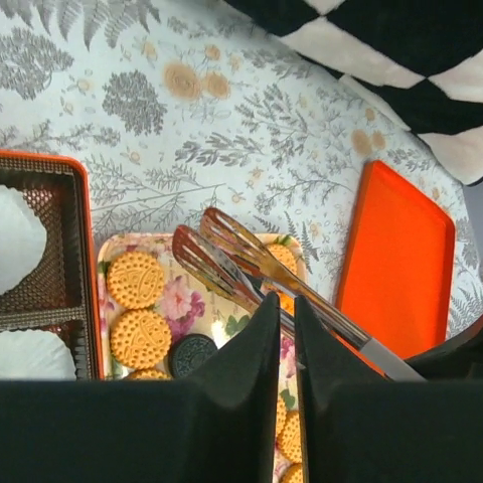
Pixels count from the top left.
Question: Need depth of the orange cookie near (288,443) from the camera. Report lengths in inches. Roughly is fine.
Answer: 16 in

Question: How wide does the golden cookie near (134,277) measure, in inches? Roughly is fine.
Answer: 2 in

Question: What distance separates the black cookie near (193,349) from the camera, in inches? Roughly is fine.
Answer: 15 in

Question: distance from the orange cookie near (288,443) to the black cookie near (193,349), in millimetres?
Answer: 138 mm

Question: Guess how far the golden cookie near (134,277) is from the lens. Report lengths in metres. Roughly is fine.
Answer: 0.35 m

